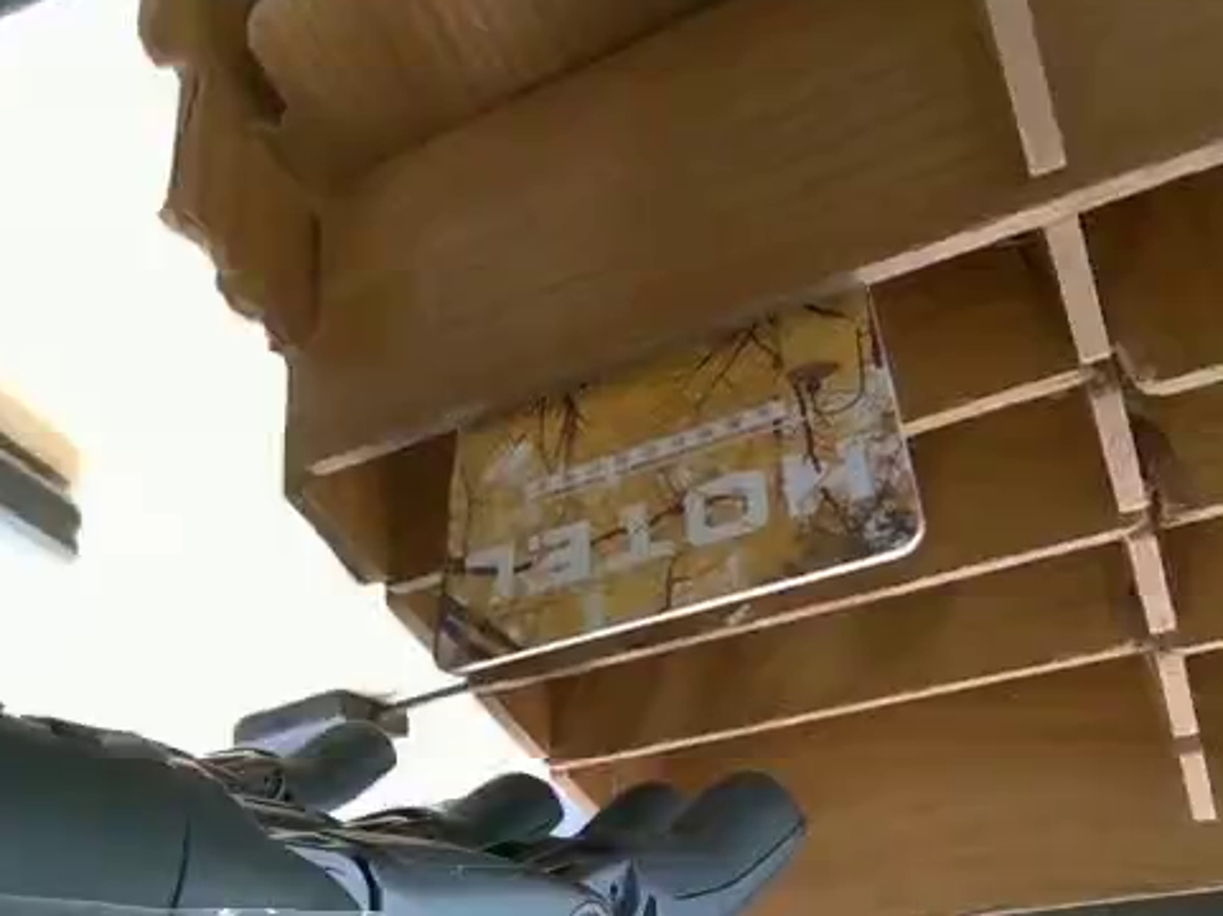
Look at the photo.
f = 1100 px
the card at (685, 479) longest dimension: 53 mm
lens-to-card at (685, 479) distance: 121 mm
